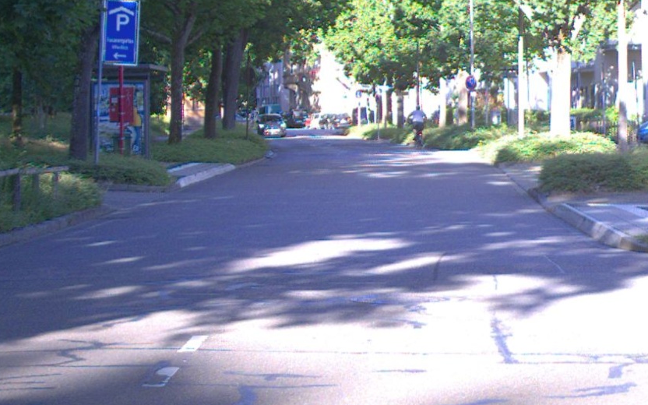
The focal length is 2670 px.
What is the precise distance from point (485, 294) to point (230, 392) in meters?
6.90

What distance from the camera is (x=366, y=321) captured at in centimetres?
1894

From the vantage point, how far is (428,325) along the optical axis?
1860 cm

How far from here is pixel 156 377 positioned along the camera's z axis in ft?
49.8

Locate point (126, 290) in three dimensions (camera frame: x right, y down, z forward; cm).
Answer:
(-164, 73, 2238)

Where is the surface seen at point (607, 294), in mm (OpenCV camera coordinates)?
(2252, 723, 21150)

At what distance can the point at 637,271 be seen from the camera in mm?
24336

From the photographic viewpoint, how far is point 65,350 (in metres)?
16.9

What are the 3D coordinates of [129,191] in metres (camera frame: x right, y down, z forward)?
(-3.11, -0.18, 42.95)

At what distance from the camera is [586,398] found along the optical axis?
554 inches

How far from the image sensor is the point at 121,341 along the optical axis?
58.3ft

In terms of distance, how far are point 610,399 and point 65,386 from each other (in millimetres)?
3011

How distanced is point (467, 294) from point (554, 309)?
52.1 inches

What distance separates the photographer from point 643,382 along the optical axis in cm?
1482

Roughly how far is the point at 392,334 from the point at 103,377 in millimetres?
3140

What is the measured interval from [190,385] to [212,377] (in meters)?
0.53

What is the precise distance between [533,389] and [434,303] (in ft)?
18.5

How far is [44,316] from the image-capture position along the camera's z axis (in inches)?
784
